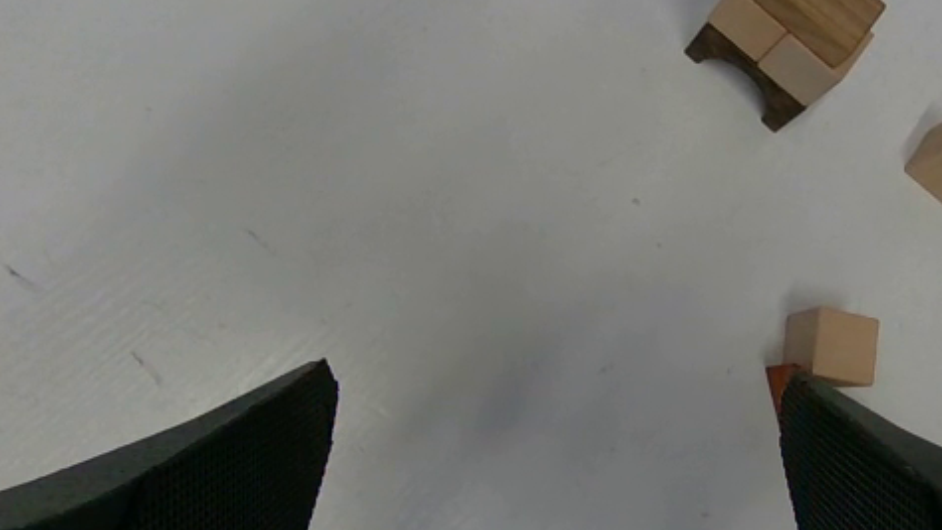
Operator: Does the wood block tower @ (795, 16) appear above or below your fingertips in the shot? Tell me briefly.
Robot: In the shot, the wood block tower @ (795, 16) is above the fingertips.
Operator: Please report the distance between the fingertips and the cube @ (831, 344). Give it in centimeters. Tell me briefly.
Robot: My estimate: 21.5 cm.
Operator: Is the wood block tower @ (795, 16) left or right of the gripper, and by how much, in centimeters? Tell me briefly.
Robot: Should be 8.8 cm right.
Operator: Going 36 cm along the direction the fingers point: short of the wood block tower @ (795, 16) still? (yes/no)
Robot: no
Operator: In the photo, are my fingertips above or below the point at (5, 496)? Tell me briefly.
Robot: The fingertips appear above the point at (5, 496) in the photo.
